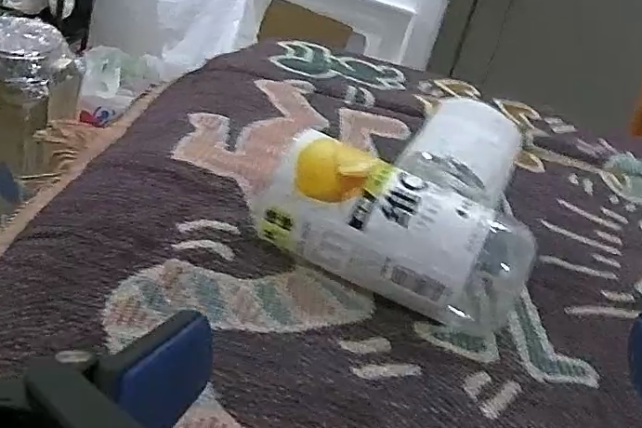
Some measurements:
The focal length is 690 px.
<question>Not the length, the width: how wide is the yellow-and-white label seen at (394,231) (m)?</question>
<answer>I'd say 0.057 m.</answer>
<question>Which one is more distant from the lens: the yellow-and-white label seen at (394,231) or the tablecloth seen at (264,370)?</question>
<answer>The yellow-and-white label, it's more distant.</answer>
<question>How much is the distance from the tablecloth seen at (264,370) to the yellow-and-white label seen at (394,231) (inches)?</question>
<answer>3.4 in or so.</answer>
